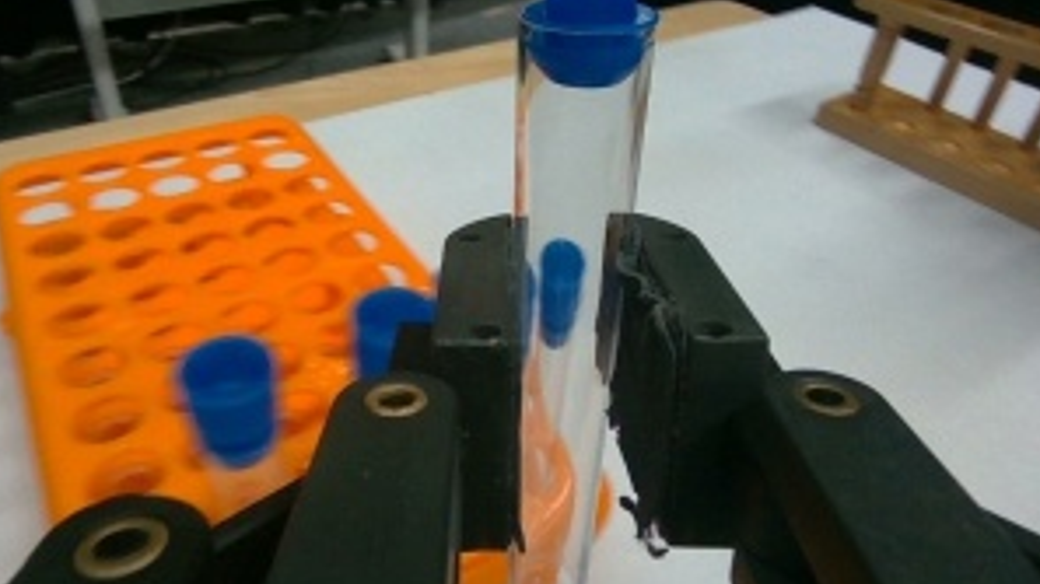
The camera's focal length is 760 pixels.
The real-world length of the blue cap at (229, 375) comes to approximately 2.2 cm.
For the blue cap at (229, 375), the width is 1.3 cm.
The scene depth at the blue cap at (229, 375) is 12.8 cm.
